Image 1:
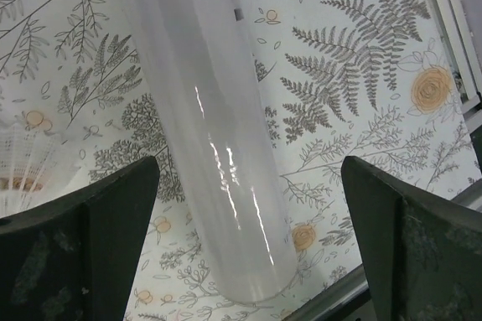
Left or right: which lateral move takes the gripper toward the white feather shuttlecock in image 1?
left

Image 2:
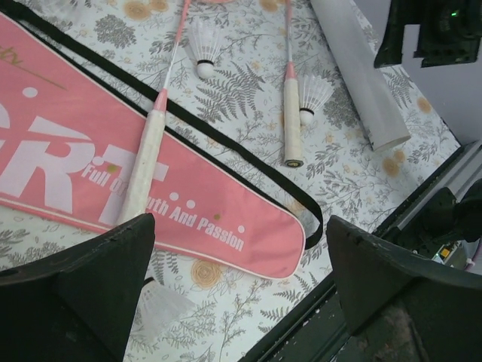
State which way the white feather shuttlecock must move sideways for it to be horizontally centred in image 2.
left

